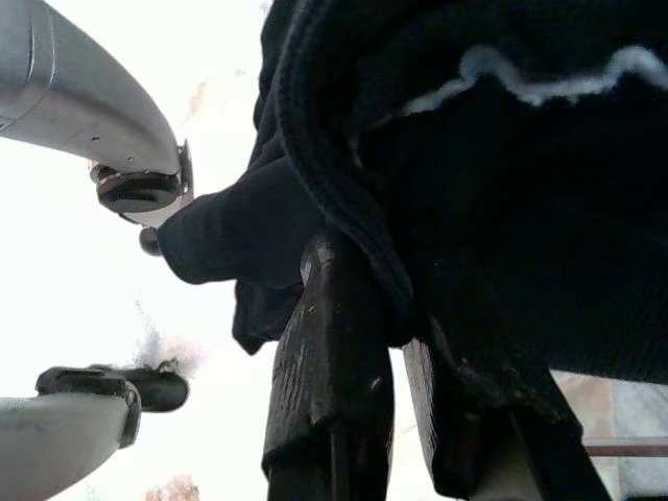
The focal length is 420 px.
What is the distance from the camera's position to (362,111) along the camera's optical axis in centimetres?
6.8

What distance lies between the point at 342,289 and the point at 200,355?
2.284 ft

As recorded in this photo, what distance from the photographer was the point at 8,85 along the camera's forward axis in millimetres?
232

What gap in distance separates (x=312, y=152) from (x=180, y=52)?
0.86 meters

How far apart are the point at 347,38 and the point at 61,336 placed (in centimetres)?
78.6

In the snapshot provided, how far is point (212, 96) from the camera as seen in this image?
786 mm

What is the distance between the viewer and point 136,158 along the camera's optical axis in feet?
1.20

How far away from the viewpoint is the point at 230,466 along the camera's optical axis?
0.68 meters

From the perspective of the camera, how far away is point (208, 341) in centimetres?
70.4

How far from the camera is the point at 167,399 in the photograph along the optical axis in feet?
2.10

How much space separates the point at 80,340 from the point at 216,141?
1.338 ft

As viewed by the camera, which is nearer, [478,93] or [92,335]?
[478,93]

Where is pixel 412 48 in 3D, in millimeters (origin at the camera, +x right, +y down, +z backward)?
(12, -30, -65)

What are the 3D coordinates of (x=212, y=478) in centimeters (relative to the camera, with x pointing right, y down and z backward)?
(-19.7, 37.7, -67.8)

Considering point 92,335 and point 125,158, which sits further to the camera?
point 92,335

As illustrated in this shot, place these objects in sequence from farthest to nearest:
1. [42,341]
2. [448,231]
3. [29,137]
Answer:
[42,341]
[29,137]
[448,231]

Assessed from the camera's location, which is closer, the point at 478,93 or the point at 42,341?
the point at 478,93

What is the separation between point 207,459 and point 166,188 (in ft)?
1.58

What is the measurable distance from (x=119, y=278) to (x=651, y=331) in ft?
2.47

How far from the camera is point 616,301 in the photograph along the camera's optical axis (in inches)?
3.46

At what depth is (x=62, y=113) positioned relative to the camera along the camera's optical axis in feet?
0.89

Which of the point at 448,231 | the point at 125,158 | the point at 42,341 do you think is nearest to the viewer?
the point at 448,231

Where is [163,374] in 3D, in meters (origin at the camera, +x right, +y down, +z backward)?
(-0.270, 0.203, -0.665)
